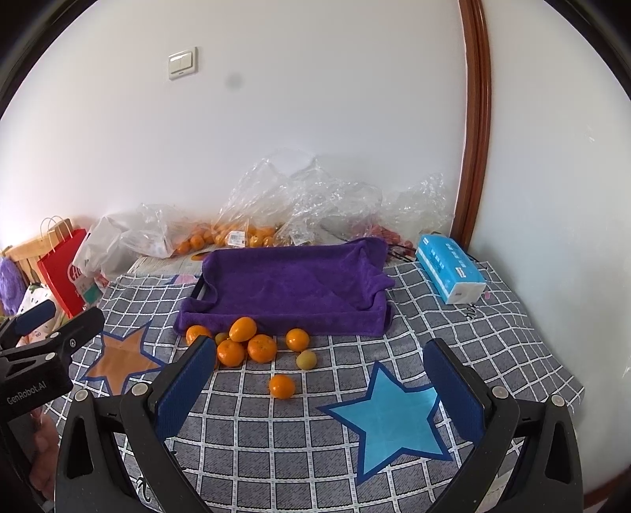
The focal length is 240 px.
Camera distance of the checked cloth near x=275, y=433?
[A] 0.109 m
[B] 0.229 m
B
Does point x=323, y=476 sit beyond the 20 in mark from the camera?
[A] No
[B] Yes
A
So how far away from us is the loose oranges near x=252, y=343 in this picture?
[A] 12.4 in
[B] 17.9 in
A
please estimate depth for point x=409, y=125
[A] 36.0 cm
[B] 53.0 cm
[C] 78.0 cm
B
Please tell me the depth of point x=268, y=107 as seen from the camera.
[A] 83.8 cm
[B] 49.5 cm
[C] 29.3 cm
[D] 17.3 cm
B
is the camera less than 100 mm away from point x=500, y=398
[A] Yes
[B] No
A
